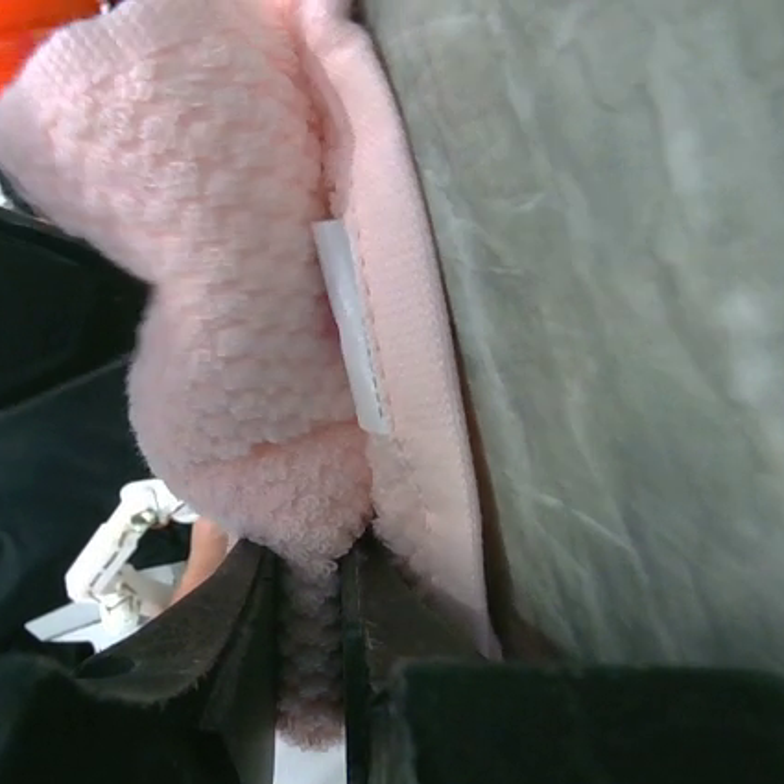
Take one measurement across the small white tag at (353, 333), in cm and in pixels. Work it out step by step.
Real span ≈ 3.1 cm
Endpoints: (328, 222), (377, 432)
Span in pixels = √((377 − 328)² + (432 − 222)²) = 216 px
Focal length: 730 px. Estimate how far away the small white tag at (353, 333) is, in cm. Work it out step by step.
Depth = focal length × real span ÷ span in pixels = 730 × 3.1 ÷ 216 = 10.5 cm
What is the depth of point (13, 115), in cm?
10.0
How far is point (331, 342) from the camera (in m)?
0.114
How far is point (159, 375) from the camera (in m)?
0.114
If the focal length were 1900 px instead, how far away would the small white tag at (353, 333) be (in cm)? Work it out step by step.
Depth = focal length × real span ÷ span in pixels = 1900 × 3.1 ÷ 216 = 27.3 cm
